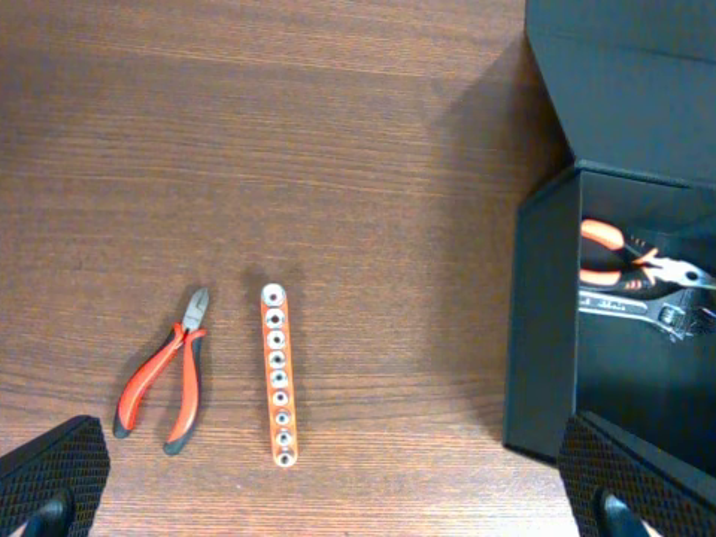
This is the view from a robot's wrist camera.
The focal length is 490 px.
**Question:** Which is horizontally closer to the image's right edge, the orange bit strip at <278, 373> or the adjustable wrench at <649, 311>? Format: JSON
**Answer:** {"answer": "the adjustable wrench"}

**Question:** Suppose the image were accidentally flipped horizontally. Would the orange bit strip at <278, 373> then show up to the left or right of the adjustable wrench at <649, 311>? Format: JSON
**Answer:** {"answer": "right"}

